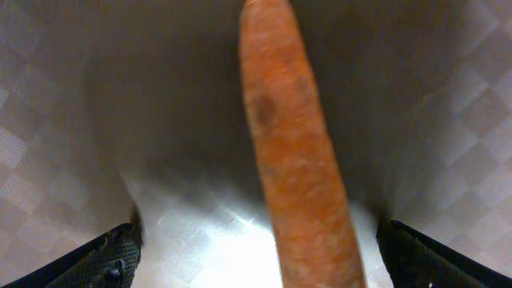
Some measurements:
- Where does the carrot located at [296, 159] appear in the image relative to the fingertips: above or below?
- The carrot located at [296, 159] appears above the fingertips in the image.
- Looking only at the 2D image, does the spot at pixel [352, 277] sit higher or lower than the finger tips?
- In the 2D image, the spot at pixel [352, 277] appears lower than the finger tips.
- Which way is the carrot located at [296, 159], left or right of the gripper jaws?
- The carrot located at [296, 159]? right.
